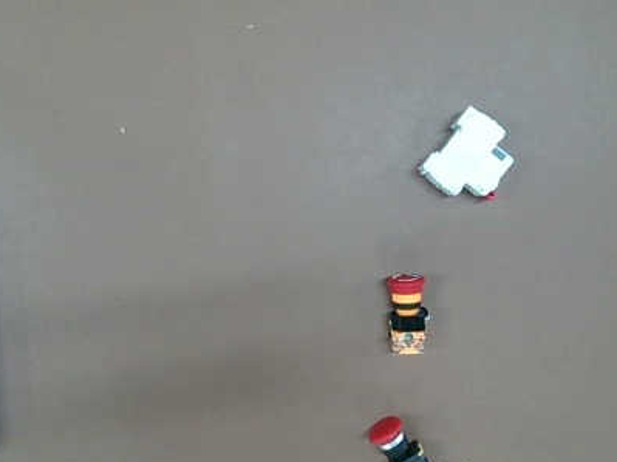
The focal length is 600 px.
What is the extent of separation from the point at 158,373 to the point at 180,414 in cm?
5.1

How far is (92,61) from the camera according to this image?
61.6 centimetres

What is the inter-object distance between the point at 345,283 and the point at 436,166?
0.492ft

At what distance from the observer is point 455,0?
60.0 cm

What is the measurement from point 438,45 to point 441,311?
0.268 m

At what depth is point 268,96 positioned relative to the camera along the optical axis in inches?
24.09

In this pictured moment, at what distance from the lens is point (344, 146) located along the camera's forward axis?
612mm

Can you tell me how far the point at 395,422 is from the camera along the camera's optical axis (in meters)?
0.611

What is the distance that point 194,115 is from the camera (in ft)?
2.019

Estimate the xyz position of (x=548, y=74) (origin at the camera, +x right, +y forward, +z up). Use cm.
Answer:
(23.7, 60.0, 15.4)

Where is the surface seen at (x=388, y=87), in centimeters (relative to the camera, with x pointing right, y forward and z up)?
(8.0, 60.7, 14.3)

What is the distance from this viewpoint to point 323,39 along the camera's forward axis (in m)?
0.607

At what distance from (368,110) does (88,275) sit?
1.111ft

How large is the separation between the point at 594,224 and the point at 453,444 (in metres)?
0.270

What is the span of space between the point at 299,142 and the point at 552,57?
0.264 m

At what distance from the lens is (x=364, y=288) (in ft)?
2.032

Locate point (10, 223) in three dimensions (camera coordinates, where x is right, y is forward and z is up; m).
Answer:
(-0.316, 0.629, 0.008)

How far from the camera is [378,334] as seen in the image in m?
0.622
